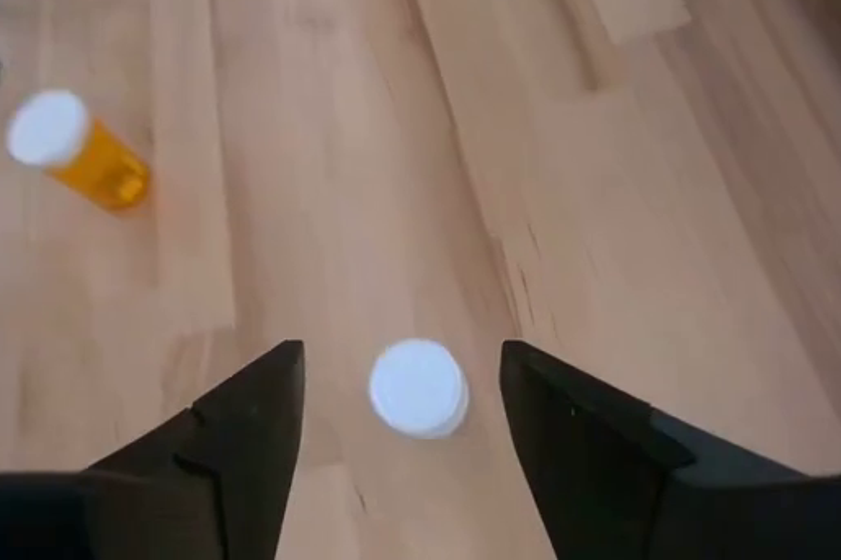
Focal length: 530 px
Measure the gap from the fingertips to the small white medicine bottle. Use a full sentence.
The small white medicine bottle is located 7.8 centimetres from the end effector's fingertips.

